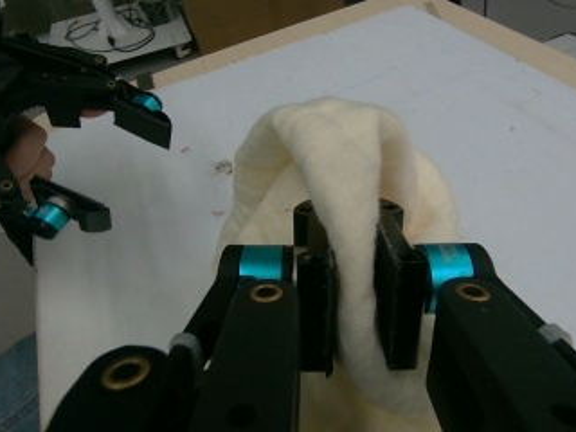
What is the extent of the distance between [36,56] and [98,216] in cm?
11.4

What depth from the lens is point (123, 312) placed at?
0.275m

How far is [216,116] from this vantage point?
1.362 feet

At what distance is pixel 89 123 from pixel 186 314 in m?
0.287

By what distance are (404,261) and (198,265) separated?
0.766 ft

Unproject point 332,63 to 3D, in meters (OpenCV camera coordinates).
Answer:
(0.052, -0.177, 0.454)

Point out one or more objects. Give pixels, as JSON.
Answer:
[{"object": "cloth", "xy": [346, 180]}]

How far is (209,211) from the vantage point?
325 mm

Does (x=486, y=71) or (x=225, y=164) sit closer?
(x=225, y=164)

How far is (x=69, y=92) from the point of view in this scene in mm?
243

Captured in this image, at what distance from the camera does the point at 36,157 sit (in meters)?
0.264

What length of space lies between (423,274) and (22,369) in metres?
0.379

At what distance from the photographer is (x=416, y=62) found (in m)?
0.433

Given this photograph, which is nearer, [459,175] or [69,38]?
[459,175]

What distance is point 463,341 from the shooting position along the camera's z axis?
58 mm

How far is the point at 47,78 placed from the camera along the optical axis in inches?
9.52

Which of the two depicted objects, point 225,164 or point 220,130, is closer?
point 225,164

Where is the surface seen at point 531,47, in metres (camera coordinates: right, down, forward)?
(0.274, -0.190, 0.426)
